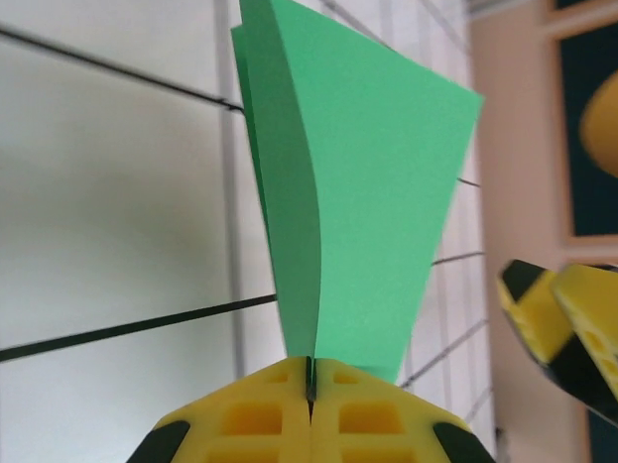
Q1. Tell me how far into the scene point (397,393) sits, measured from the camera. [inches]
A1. ~2.9 inches

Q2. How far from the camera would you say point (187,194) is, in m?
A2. ~0.174 metres

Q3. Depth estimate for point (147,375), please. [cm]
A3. ~15.3 centimetres

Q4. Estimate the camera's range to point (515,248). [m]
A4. ~0.626 metres

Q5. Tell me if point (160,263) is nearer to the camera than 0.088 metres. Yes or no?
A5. No

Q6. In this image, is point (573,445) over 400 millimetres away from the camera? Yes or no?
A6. Yes

